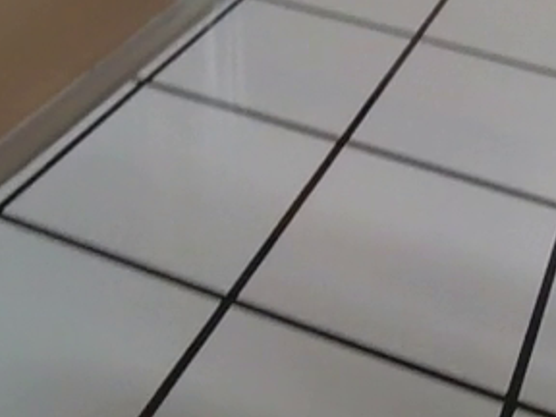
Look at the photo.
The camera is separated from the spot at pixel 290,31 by 40 centimetres.
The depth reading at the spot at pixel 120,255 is 28 centimetres.
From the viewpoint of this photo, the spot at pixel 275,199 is 30 centimetres away.
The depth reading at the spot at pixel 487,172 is 31 centimetres.
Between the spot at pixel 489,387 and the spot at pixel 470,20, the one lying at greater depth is the spot at pixel 470,20.
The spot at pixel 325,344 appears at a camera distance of 25 centimetres.
